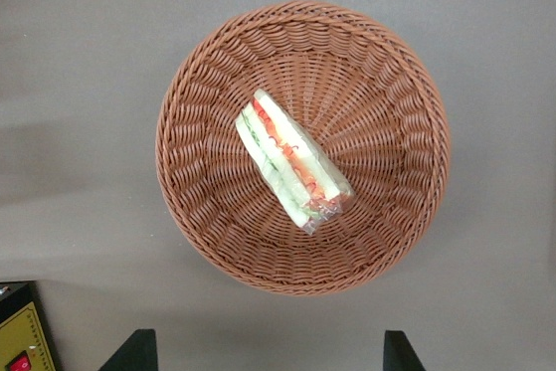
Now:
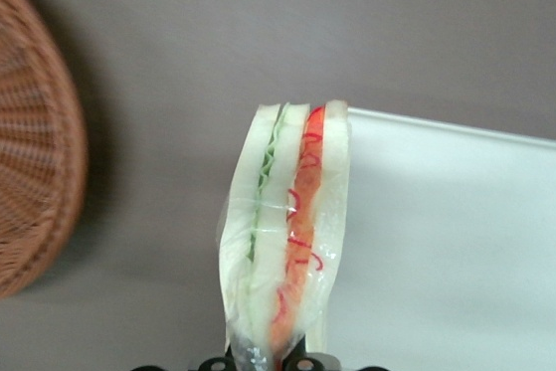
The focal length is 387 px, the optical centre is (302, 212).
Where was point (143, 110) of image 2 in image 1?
[454, 106]
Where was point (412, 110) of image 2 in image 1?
out of view
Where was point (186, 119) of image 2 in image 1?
[487, 105]
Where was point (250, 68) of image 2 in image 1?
[536, 51]
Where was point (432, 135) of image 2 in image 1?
out of view
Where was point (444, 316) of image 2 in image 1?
out of view
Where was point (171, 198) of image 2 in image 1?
[478, 169]
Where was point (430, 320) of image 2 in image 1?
out of view
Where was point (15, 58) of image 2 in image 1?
[367, 91]
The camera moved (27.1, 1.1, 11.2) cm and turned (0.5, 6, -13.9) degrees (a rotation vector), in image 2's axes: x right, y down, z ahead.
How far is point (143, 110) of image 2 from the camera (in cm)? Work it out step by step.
Same point in image 1: (454, 106)
Lens distortion: small
Without the rotation = (454, 106) rotated by (-0.5, -6, 13.9) degrees = (428, 147)
Parallax in x = 428 - 143 = 285 px
Pixels from centre = 428 - 302 = 126 px
Depth = (focal length * move right - pixels from centre * move ahead) / parallax = (387 * 27.1 - 126 * 11.2) / 285 = (10487.7 - 1411.2) / 285 = 9076.5 / 285 = 31.8 cm
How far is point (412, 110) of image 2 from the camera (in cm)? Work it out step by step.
Same point in image 1: out of view, so can't triangulate
Depth ~ 31.3 cm
